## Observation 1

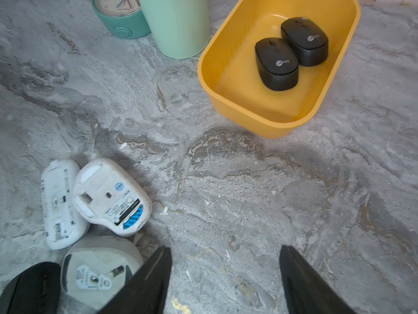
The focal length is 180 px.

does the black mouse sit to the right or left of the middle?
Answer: right
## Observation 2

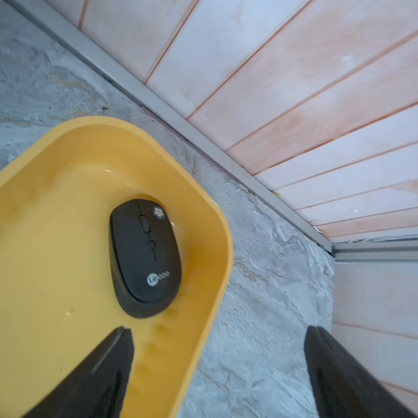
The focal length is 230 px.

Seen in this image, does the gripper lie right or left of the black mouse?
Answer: right
